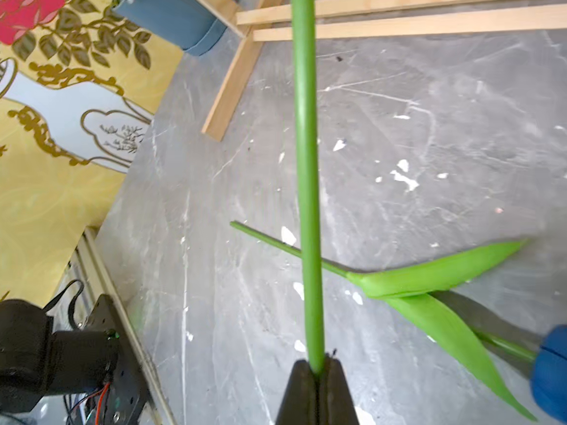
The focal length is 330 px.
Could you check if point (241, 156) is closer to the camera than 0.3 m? No.
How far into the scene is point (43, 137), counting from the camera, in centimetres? About 58.8 cm.
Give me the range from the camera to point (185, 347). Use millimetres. About 354 mm.
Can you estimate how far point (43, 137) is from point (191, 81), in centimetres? About 27.1 cm.
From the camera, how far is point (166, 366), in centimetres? About 36.9 cm.
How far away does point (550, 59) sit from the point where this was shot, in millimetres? About 185 mm.
